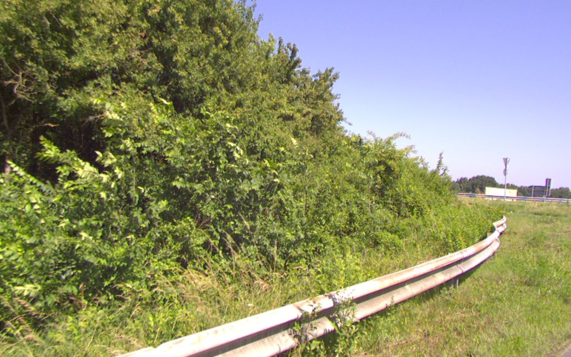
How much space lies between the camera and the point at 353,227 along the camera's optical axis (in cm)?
1368

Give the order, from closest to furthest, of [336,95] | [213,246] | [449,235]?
[213,246] → [449,235] → [336,95]

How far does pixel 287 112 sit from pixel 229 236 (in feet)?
36.0

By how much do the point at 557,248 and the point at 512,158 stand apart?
30.8m

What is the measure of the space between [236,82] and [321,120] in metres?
10.2

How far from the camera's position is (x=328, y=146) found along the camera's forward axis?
19.5 m

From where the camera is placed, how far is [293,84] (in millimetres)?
20706

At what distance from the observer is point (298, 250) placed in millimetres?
8366

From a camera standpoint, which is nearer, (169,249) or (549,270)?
(169,249)

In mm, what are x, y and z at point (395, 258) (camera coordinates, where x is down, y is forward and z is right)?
(1552, 9910, 2192)

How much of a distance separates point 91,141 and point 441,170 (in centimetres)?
1859

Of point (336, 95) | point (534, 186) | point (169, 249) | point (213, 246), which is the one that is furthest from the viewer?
point (534, 186)

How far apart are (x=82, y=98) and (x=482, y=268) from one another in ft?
23.5

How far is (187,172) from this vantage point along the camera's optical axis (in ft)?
23.3

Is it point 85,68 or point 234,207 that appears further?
point 85,68

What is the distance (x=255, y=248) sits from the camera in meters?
7.46

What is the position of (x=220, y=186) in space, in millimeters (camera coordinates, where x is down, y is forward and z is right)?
(114, 7201, -1000)

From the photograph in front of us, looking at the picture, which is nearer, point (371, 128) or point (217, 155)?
point (217, 155)

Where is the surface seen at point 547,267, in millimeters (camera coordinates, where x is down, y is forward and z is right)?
(1330, 7897, 4043)

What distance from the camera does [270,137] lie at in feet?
36.0

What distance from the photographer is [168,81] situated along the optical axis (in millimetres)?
10495

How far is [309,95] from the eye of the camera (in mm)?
21845

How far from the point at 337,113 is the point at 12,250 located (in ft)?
61.7
